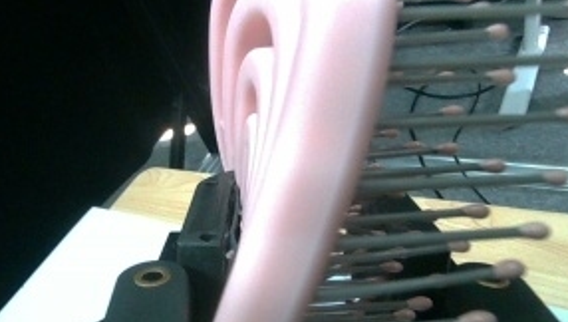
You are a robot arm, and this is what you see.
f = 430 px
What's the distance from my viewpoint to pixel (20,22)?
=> 1.03 m
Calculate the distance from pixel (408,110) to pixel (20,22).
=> 1.16 m
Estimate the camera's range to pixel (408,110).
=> 1.49 m
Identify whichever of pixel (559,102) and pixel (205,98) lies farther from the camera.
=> pixel (205,98)
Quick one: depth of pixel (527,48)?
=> 1.46 m
